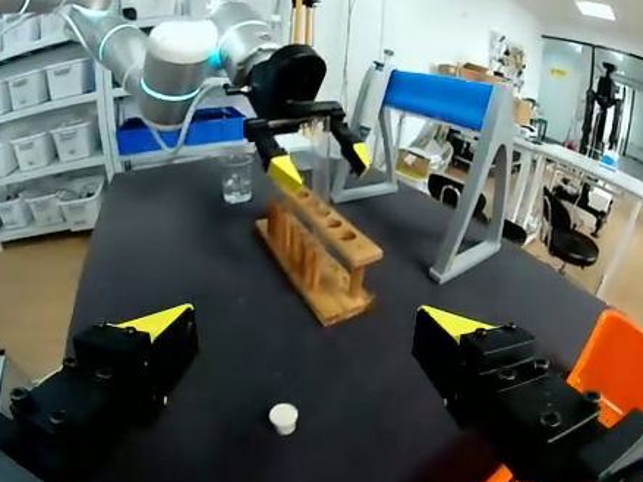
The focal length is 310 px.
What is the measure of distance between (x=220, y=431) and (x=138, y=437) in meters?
0.075

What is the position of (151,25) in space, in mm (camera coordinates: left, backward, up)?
(1006, -1285, 1240)

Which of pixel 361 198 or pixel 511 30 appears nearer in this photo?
pixel 361 198

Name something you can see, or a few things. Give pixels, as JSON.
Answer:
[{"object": "glass beaker", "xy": [239, 176]}]

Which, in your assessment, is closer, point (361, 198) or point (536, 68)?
point (361, 198)

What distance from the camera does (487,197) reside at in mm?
2228

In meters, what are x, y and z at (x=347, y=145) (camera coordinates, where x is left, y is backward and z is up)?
(-0.032, -0.359, 0.114)

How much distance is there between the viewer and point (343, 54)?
2458mm

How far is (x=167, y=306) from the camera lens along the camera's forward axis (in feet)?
1.113

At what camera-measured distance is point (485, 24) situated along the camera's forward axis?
3.031 m

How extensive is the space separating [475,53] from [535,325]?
424.0 centimetres

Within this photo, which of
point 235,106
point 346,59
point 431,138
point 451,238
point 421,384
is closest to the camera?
point 421,384

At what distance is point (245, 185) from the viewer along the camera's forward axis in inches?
23.18

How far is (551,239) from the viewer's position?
3.620 ft

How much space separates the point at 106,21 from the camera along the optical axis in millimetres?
389

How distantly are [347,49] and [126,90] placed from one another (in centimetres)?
260.6

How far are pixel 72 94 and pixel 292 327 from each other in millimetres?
2014

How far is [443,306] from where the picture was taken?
1.192 feet
